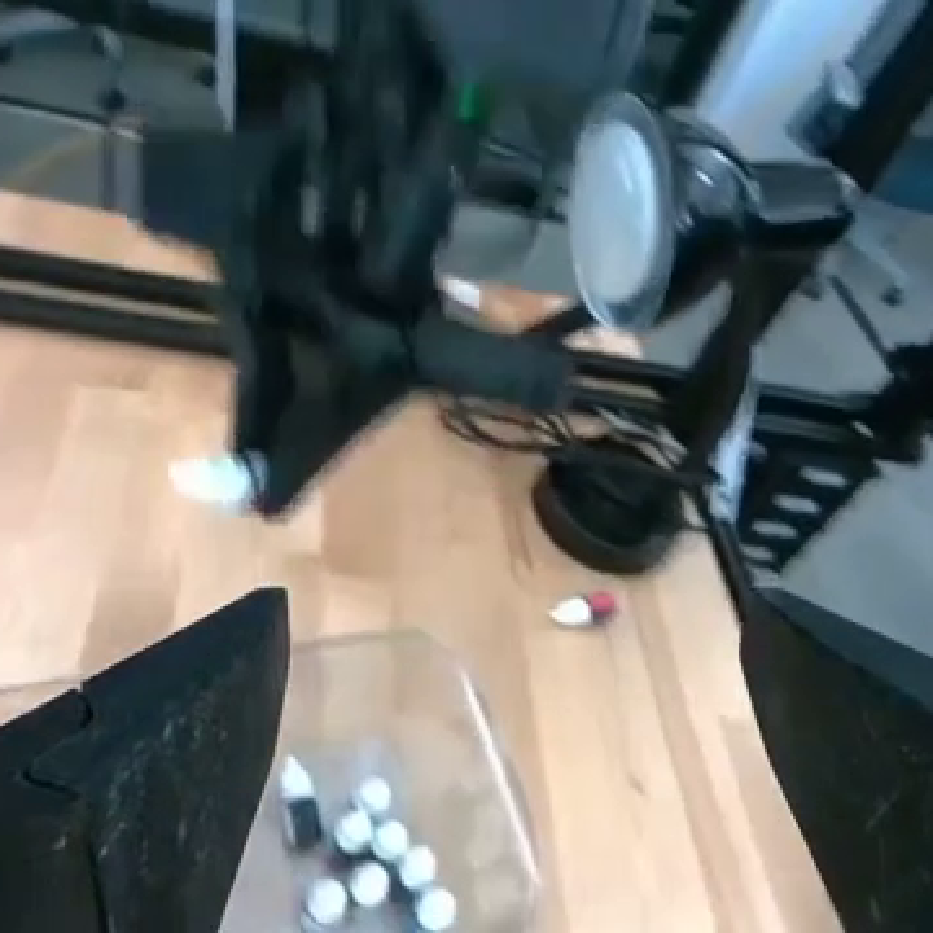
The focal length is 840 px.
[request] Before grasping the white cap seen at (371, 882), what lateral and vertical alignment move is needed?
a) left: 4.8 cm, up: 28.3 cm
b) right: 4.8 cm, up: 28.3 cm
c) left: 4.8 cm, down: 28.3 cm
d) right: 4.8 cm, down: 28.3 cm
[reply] c)
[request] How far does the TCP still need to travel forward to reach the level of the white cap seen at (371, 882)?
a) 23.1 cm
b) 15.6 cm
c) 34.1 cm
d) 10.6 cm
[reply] a)
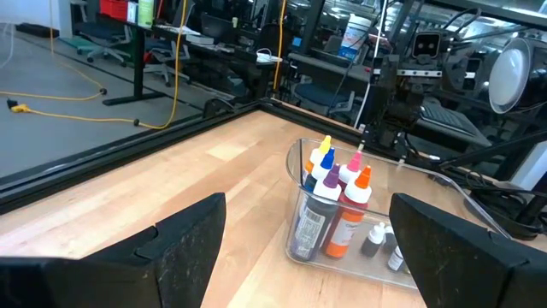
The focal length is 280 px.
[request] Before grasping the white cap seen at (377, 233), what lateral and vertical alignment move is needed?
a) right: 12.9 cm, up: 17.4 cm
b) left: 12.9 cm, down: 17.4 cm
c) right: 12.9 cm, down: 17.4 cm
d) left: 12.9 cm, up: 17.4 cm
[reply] c)
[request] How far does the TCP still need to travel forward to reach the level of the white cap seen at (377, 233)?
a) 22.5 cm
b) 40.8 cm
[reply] a)
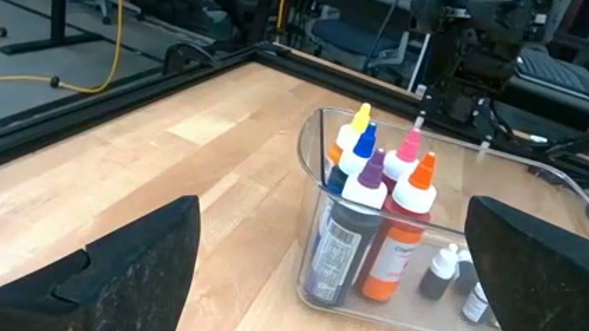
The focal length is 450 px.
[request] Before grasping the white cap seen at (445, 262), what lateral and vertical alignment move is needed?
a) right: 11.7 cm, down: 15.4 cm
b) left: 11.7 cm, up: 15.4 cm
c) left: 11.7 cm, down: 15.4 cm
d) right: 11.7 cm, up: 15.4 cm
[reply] a)
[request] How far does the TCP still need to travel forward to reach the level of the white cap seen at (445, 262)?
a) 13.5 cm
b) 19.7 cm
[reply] b)
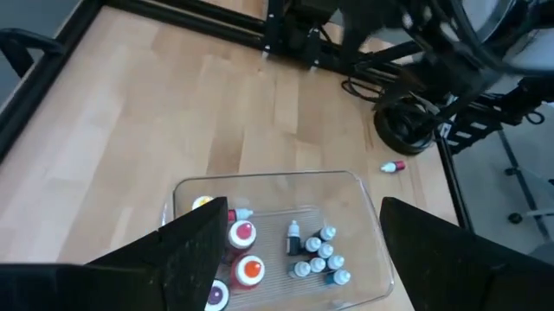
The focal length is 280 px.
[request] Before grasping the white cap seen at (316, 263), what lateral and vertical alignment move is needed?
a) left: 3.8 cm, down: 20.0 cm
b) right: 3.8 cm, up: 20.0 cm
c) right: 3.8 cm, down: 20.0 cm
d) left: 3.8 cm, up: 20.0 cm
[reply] c)
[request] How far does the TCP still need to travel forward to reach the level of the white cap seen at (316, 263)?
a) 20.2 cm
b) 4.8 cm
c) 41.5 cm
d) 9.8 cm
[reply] a)
